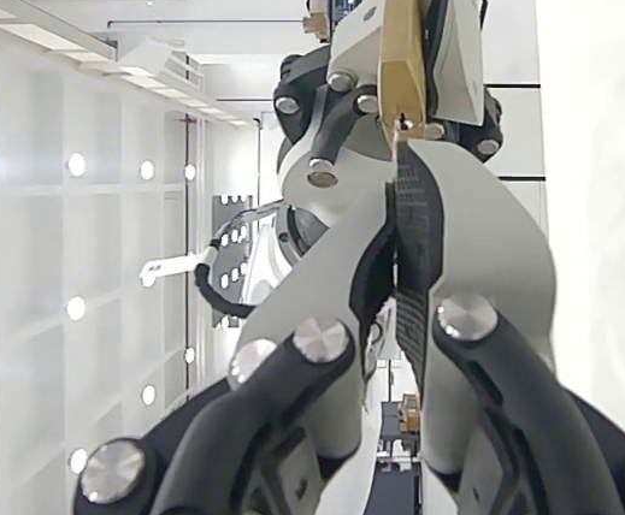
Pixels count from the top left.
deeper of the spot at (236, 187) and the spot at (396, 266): spot at (236, 187)
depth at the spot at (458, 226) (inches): 4
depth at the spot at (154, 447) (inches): 3
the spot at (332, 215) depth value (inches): 10
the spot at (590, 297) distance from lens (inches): 17
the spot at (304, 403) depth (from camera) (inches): 3
